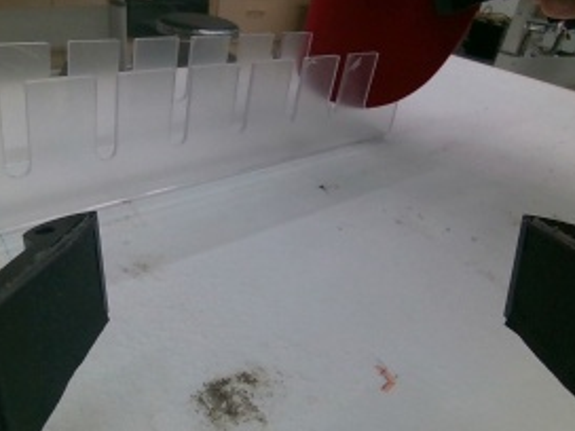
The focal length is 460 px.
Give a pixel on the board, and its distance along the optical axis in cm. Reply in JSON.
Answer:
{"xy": [235, 396], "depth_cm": 15.1}

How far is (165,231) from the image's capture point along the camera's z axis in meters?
0.221

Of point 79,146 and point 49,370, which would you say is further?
point 79,146

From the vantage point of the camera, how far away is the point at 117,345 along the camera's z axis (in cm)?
16.0

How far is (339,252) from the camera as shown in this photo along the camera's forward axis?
22.8cm

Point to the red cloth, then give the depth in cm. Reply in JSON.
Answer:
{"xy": [387, 22], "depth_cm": 30.3}

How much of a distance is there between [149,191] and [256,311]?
0.099 metres

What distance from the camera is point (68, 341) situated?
7.5 cm

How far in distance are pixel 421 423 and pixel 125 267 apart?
0.130m

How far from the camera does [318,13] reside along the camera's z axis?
1.063 feet

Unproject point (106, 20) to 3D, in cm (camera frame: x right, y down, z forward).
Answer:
(-75.4, -81.4, 185.2)

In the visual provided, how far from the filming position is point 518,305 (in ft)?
0.319

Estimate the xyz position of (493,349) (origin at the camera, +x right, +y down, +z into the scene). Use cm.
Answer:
(8.2, 5.3, 18.8)

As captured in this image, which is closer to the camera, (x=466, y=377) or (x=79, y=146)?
(x=466, y=377)

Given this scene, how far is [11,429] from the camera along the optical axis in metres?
0.059

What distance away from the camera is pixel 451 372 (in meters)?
0.174

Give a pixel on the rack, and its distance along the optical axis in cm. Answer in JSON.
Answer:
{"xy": [130, 117], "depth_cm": 21.3}

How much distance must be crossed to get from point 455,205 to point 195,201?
0.518 feet

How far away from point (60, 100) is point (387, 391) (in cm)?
17.3

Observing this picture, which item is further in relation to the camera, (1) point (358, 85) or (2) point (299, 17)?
(2) point (299, 17)
